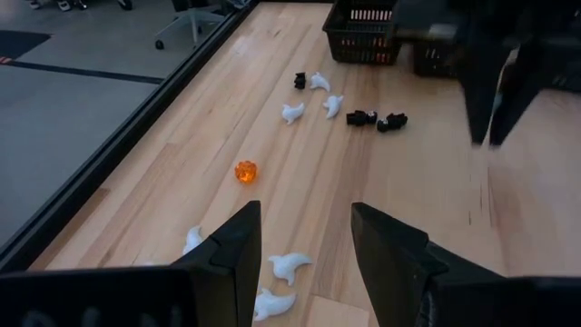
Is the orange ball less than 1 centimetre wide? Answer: nope
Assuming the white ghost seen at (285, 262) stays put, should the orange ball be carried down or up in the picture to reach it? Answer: down
